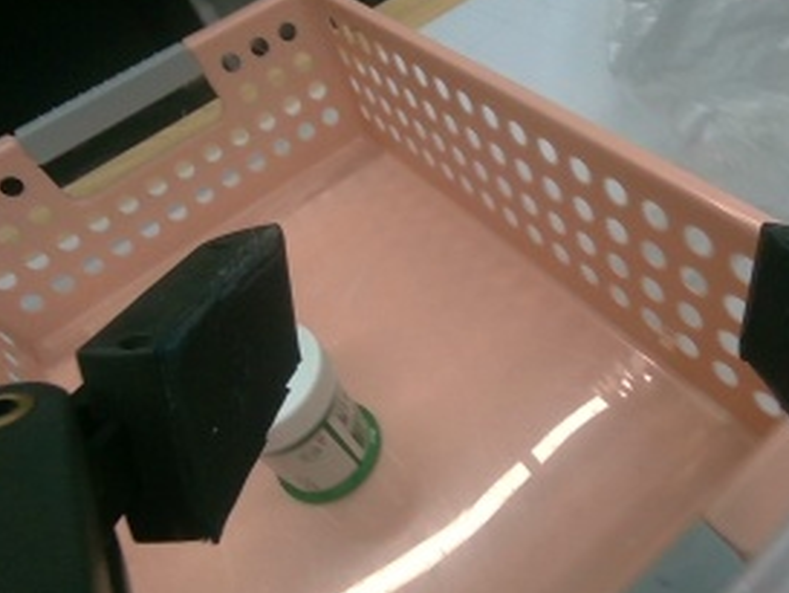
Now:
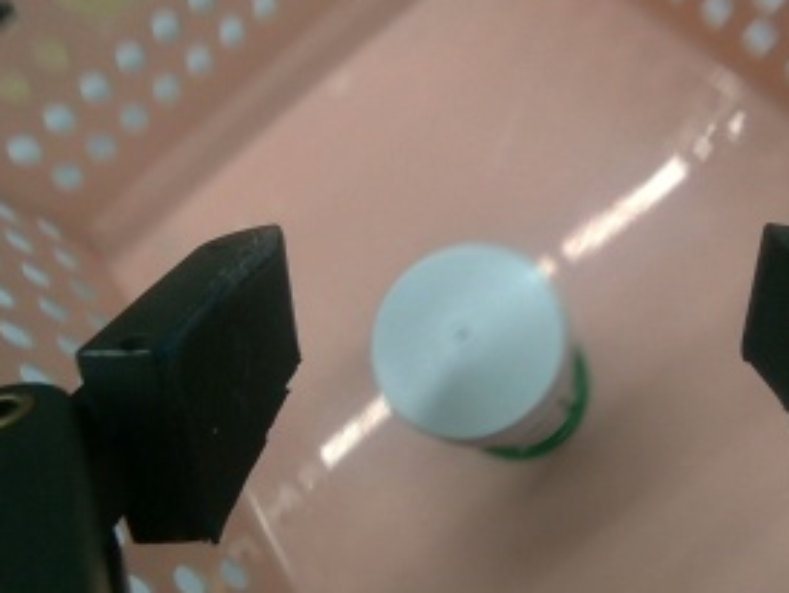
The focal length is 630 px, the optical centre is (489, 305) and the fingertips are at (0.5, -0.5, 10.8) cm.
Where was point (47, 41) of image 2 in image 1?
[41, 209]
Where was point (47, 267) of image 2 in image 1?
out of view
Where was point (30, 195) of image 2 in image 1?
out of view
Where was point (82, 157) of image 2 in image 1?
[45, 290]
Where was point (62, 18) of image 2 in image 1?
[55, 196]
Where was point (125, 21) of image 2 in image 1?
[101, 201]
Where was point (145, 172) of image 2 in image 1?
[93, 307]
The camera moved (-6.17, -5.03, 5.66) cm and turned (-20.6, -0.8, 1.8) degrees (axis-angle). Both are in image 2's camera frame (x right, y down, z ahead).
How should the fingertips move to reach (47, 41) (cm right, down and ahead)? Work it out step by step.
Match in image 1: (41, 209)
Lens distortion: small
Corrected for the turn = (41, 209) rotated by (20.6, 0.8, -1.8) degrees = (-9, -29)
Shift in y = -29 - 41 = -70 px
Pixels from centre = -29 - 305 = -334 px
Depth = (focal length × move down - pixels from centre × move ahead) / shift = (630 × (-5.03) - (-334) × 5.66) / (-70) = (-3168.9 - (-1890.44)) / (-70) = -1278.46 / (-70) = 18.3 cm
Right of the camera ≈ -13.0 cm
Down from the camera ≈ -7.7 cm
From the fingertips = (right, down, depth) - fingertips = (-13.0, -7.7, 18.3) - (0.5, -0.5, 10.8) = (-13.5, -7.2, 7.5) cm
Would closing now pinch that exact spot? no
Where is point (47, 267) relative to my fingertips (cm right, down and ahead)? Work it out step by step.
Match in image 1: out of view, so can't triangulate
Estimated depth ≈ 19.1 cm
Right of the camera ≈ -13.6 cm
Down from the camera ≈ -1.2 cm
From the fingertips = (right, down, depth) - fingertips = (-13.6, -1.2, 19.1) - (0.5, -0.5, 10.8) = (-14.1, -0.7, 8.3) cm
Would closing now pinch that exact spot? no
